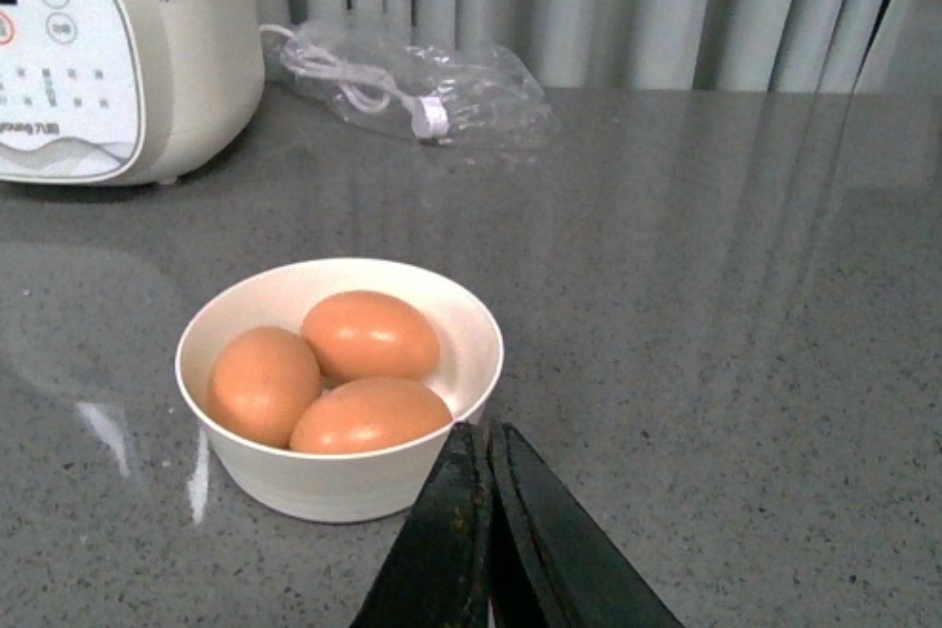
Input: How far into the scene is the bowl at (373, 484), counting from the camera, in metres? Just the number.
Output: 0.244
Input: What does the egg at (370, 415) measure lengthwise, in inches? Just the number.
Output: 2.0
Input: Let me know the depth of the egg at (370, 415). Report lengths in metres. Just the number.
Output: 0.249
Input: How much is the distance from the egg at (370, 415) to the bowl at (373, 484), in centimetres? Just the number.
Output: 2.2
